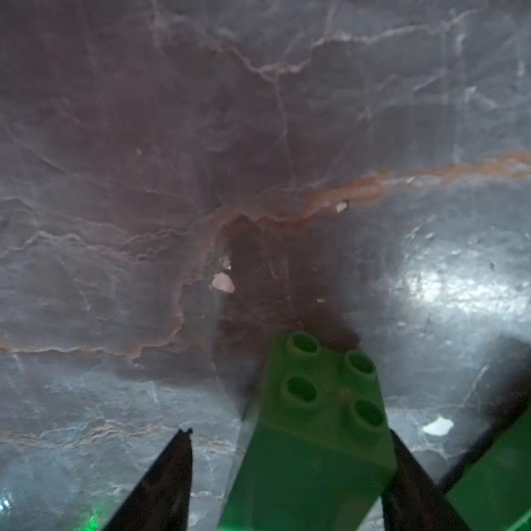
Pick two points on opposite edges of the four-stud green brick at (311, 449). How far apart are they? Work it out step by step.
True span ≈ 3.2 cm
Edge pixels: (252, 432), (394, 473)
Apparent span = √((394 − 252)² + (473 − 432)²) = 148 px
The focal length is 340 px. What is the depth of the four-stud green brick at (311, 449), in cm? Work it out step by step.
Distance = focal length × true span ÷ apparent span = 340 × 3.2 ÷ 148 = 7.4 cm
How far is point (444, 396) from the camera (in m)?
0.103
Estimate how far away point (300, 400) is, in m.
0.076
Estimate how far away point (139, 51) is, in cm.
7.6
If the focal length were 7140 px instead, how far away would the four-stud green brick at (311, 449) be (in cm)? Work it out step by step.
Distance = focal length × true span ÷ apparent span = 7140 × 3.2 ÷ 148 = 154.4 cm
